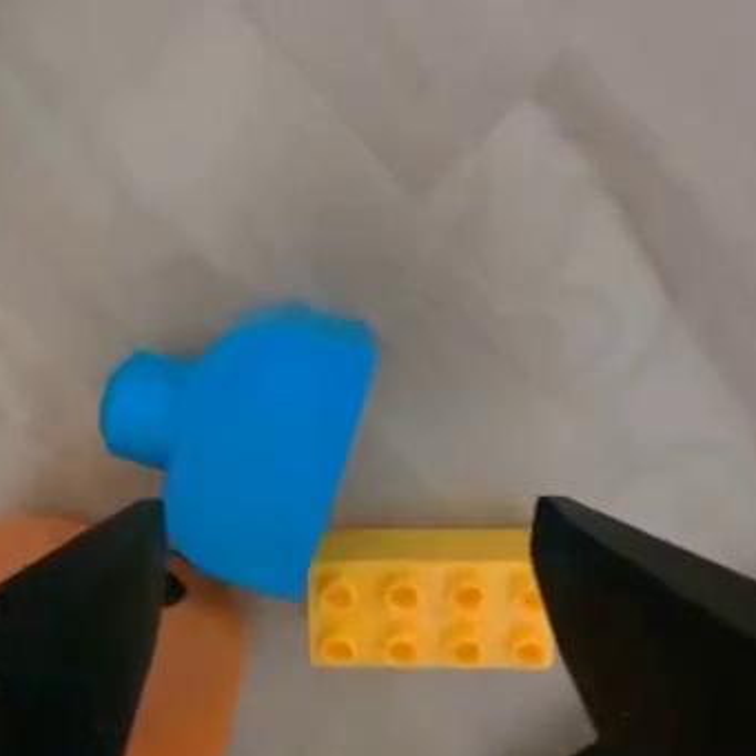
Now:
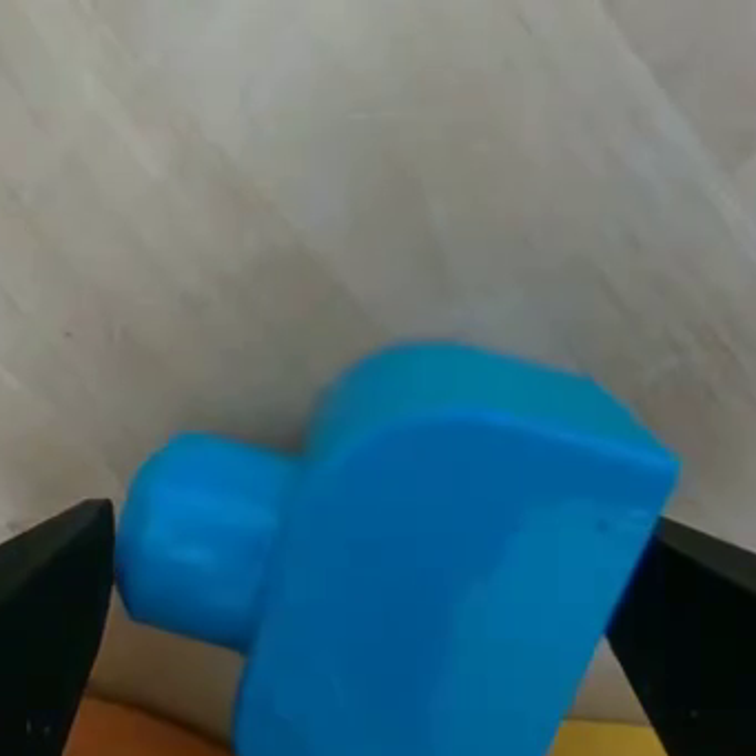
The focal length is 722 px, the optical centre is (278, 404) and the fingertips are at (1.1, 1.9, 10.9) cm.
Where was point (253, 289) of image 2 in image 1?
[170, 275]
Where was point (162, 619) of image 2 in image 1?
[124, 454]
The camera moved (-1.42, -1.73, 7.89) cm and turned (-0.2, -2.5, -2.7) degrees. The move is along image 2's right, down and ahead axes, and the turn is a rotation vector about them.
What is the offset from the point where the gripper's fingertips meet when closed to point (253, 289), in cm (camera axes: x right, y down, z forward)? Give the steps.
Same point in image 1: (170, 275)
Lens distortion: small
Without the rotation = (170, 275) rotated by (0.2, 2.5, 2.7) degrees = (208, 269)
Disparity in x = 208 - 253 = -45 px
Pixels from centre = 208 - 278 = -70 px
Depth = (focal length * move right - pixels from centre * move ahead) / disparity = (722 * (-1.42) - (-70) * 7.89) / (-45) = (-1025.24 - (-552.3)) / (-45) = -472.94 / (-45) = 10.5 cm
Right of the camera = (x - centre x) * depth / focal length = (253 - 278) * 10.5 / 722 = -0.4 cm
Down from the camera = (y - centre y) * depth / focal length = (289 - 404) * 10.5 / 722 = -1.7 cm
From the fingertips = (right, down, depth) - fingertips = (-0.4, -1.7, 10.5) - (1.1, 1.9, 10.9) = (-1.5, -3.6, -0.4) cm
Between the fingers? no
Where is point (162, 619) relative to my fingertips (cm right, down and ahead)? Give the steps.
Same point in image 1: (124, 454)
Lens distortion: small
Without the rotation = (124, 454) rotated by (0.2, 2.5, 2.7) degrees = (155, 445)
Disparity in y = 445 - 619 = -174 px
Pixels from centre = 445 - 404 = 41 px
Depth = (focal length * move down - pixels from centre * move ahead) / disparity = (722 * (-1.73) - 41 * 7.89) / (-174) = (-1249.06 - 323.49) / (-174) = -1572.55 / (-174) = 9.0 cm
Right of the camera = (x - centre x) * depth / focal length = (162 - 278) * 9.0 / 722 = -1.4 cm
Down from the camera = (y - centre y) * depth / focal length = (619 - 404) * 9.0 / 722 = 2.7 cm
From the fingertips = (right, down, depth) - fingertips = (-1.4, 2.7, 9.0) - (1.1, 1.9, 10.9) = (-2.5, 0.8, -1.9) cm
Between the fingers? maybe
